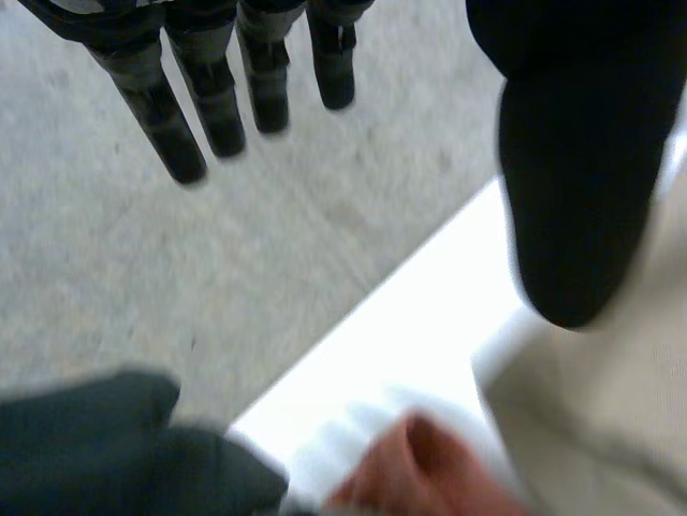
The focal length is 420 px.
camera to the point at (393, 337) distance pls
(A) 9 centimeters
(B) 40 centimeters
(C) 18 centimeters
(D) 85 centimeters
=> (B)
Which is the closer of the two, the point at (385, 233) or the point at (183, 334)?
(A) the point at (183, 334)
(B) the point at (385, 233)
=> (A)
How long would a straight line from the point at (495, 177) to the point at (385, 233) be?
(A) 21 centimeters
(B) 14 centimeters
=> (A)
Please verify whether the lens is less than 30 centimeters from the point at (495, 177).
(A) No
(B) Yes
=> (A)
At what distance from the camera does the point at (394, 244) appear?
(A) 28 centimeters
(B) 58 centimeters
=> (B)
